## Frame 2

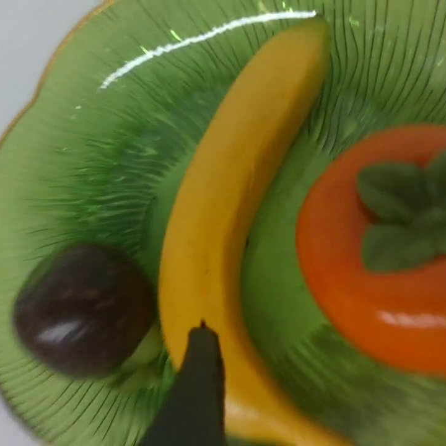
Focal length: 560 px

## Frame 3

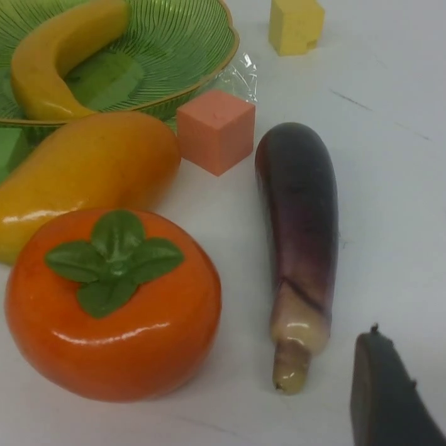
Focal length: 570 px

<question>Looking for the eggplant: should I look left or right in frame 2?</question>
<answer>Left</answer>
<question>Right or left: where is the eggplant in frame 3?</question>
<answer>Right</answer>
